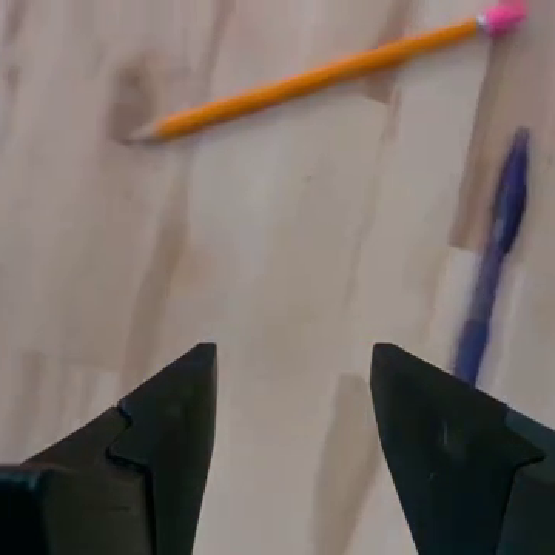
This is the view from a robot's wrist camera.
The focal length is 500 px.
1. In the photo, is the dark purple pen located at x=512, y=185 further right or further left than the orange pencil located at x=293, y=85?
right
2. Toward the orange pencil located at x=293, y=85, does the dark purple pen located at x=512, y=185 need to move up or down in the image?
up
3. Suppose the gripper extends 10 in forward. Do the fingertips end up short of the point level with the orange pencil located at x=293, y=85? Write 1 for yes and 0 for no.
0
